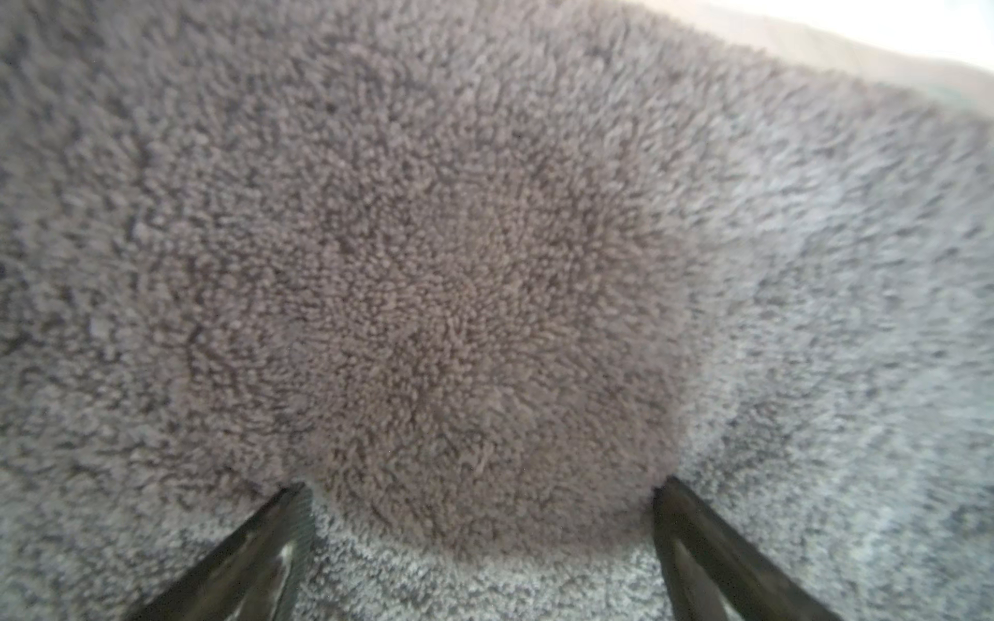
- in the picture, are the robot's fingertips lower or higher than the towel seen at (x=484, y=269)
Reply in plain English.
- The robot's fingertips are lower in the picture.
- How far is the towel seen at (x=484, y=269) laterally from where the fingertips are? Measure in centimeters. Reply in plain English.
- The TCP must translate sideways to align with the towel seen at (x=484, y=269), by 0.1 centimeters to the right.
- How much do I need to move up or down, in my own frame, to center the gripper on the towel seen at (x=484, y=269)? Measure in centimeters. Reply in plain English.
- Measured in the wrist cam image, the towel seen at (x=484, y=269)'s vertical distance from the end effector's aim line is 5.3 centimeters up.
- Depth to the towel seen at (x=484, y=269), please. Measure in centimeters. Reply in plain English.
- The depth at the towel seen at (x=484, y=269) is 9.2 centimeters.
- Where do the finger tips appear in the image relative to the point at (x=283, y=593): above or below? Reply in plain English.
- The finger tips appear above the point at (x=283, y=593) in the image.
